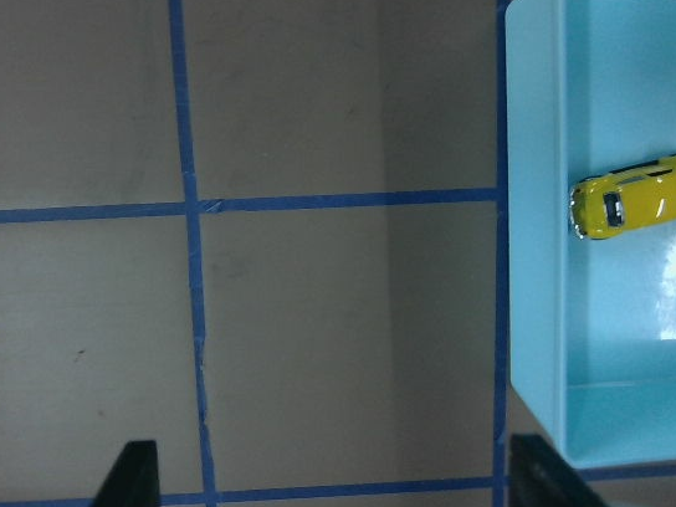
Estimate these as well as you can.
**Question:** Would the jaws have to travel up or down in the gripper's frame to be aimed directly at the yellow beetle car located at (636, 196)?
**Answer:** Go up.

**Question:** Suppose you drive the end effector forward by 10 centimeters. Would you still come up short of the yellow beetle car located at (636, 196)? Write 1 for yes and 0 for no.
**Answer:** 1

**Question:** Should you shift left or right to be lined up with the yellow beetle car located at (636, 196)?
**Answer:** Pretty sure it's right.

